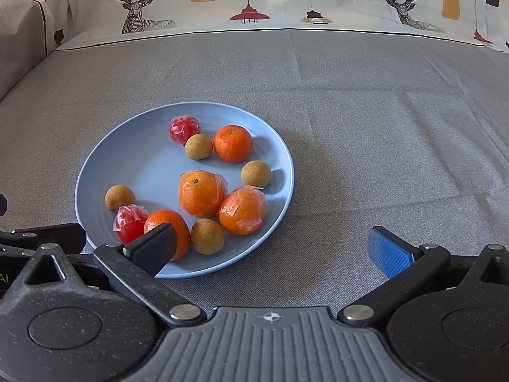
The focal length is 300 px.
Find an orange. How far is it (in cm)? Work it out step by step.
Location: (232, 141)
Edges: (213, 143), (252, 143)
Apparent span = 252 - 213 = 39 px
Real span ~ 3.6 cm
Distance = focal length * real span / apparent span = 300 * 3.6 / 39 = 27.7 cm
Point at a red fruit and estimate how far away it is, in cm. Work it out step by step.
Location: (184, 127)
Edges: (171, 138), (194, 118)
Apparent span = sqrt((194 - 171)**2 + (138 - 118)**2) = 30 px
Real span ~ 3.1 cm
Distance = focal length * real span / apparent span = 300 * 3.1 / 30 = 31.0 cm
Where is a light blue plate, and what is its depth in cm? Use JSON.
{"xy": [138, 155], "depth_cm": 28.1}
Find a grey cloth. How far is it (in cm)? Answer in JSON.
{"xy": [460, 146], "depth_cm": 31.1}
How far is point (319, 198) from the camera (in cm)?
25.9
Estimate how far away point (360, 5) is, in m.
0.583
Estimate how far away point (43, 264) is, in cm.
6.7
